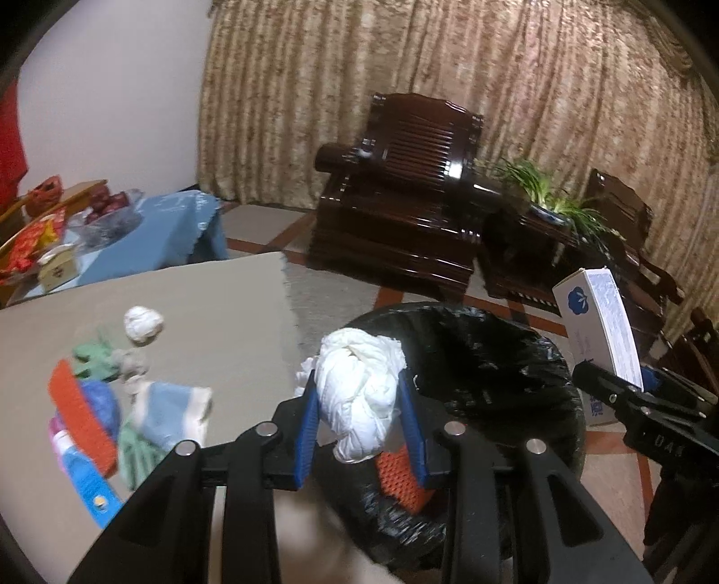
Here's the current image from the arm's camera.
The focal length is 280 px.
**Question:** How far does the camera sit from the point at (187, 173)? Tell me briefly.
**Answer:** Roughly 1.9 m from the viewpoint.

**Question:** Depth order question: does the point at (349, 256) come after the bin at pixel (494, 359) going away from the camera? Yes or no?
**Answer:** Yes.

